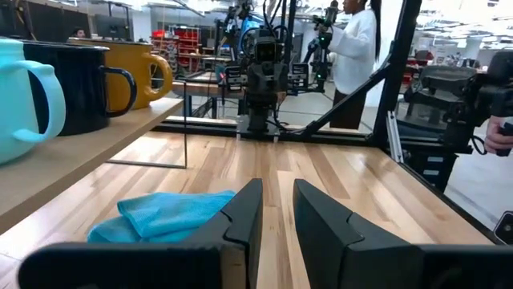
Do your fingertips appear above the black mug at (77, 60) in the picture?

Nope.

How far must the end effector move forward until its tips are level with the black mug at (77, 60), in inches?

It's 6.7 in.

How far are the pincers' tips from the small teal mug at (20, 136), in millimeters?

Something like 206 mm.

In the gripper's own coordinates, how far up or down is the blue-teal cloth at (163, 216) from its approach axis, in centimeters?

The up/down move of the end effector in its own frame that lines it up with the blue-teal cloth at (163, 216) is 13.6 cm down.

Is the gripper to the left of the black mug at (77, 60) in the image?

Nope.

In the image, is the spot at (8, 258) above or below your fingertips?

The spot at (8, 258) appears below the fingertips in the image.

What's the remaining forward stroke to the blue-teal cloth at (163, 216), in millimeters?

177 mm along the approach axis.

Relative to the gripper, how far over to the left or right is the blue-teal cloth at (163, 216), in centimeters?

12.9 cm to the left to line up with the blue-teal cloth at (163, 216).

